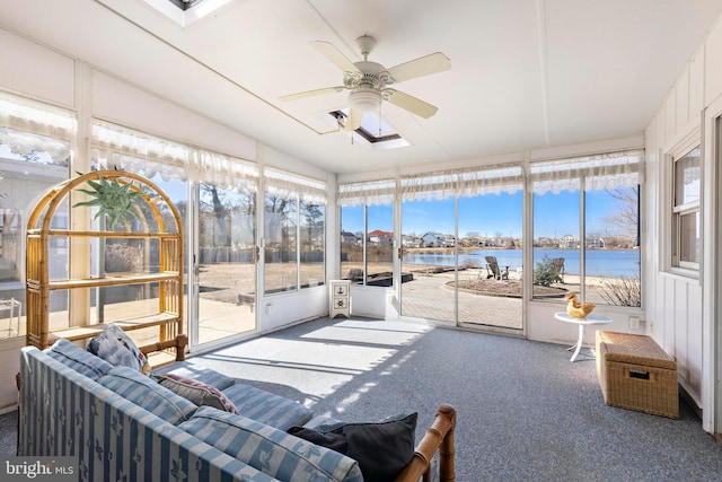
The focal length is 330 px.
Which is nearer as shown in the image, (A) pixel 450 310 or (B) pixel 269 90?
(B) pixel 269 90

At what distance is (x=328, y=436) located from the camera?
3.36ft

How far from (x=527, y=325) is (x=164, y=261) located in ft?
14.7

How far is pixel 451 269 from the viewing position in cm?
515

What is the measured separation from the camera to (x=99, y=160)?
299 cm

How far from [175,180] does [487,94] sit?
3.33m

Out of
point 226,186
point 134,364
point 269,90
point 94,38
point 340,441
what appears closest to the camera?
point 340,441

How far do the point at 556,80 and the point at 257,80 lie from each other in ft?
8.49

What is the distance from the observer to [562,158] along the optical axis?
4.31 meters

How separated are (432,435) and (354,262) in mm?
4845

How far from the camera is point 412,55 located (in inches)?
99.4

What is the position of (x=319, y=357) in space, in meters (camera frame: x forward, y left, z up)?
(3.73, 0.46, -1.30)

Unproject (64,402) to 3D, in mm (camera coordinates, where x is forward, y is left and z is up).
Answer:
(1354, 1206, -657)

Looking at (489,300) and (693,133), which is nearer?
(693,133)

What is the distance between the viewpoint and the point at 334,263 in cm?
614

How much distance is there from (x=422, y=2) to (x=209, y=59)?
1751 mm

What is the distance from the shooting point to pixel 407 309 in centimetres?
552

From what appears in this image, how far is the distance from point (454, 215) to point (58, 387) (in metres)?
4.75

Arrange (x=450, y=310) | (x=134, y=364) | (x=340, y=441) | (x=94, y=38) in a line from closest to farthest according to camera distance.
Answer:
(x=340, y=441) → (x=134, y=364) → (x=94, y=38) → (x=450, y=310)

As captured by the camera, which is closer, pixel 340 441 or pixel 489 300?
pixel 340 441

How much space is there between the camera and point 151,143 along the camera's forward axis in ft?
11.0

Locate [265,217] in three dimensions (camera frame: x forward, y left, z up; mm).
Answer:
(4754, 1363, 339)

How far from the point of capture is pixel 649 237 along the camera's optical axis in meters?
3.74
